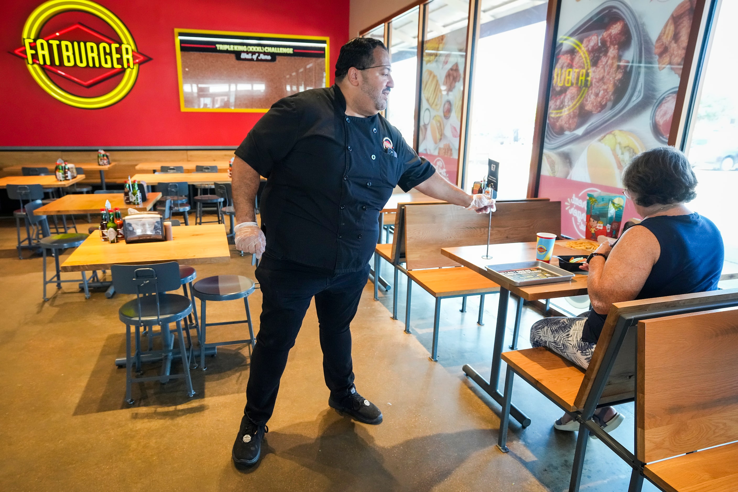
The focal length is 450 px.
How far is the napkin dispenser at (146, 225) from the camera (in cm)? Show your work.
Opposite edges: (123, 228), (163, 228)
Real span: about 26.1 cm
Span in pixels = 163 - 123 = 40 px
Distance from the camera = focal length * real span / span in pixels = 450 * 26.1 / 40 = 293.6 cm
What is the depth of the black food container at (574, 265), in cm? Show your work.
Opposite edges: (556, 256), (587, 257)
Real span: about 15.1 cm
Span in pixels = sqrt((587 - 556)^2 + (257 - 256)^2) = 31 px
Distance from the camera = focal length * real span / span in pixels = 450 * 15.1 / 31 = 219.2 cm
